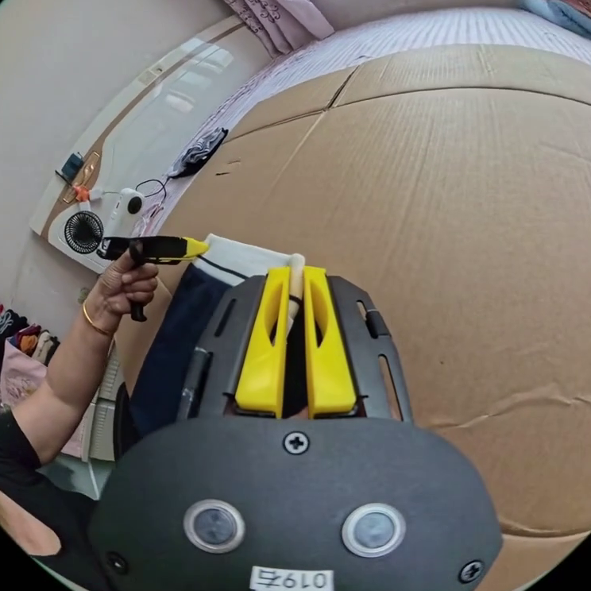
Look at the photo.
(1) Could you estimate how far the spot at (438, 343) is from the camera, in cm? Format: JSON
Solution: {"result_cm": 20.4}
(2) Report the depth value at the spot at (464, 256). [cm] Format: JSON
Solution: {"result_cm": 21.3}
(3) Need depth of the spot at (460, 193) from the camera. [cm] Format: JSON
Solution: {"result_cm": 23.4}
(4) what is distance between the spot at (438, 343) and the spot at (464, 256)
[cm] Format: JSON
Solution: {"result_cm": 10.6}
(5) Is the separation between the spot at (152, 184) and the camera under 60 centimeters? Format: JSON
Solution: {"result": false}
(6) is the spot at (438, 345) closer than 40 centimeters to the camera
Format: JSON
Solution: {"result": true}
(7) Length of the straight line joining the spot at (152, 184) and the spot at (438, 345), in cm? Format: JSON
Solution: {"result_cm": 199.8}
